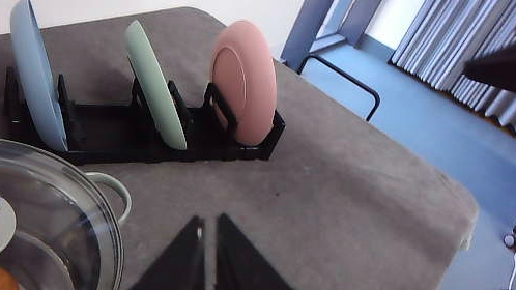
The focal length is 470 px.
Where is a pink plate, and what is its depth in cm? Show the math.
Pixel: (242, 68)
Endpoints: (228, 27), (265, 138)
Apparent span = √((265 − 228)² + (138 − 27)²) = 117 px
Physical span ≈ 18.2 cm
Depth = focal length × physical span ÷ apparent span = 470 × 18.2 ÷ 117 = 73.1 cm
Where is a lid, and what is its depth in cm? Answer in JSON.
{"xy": [63, 251], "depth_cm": 47.5}
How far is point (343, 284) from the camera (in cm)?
63.6
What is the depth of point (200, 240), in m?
0.114
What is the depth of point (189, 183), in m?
0.696
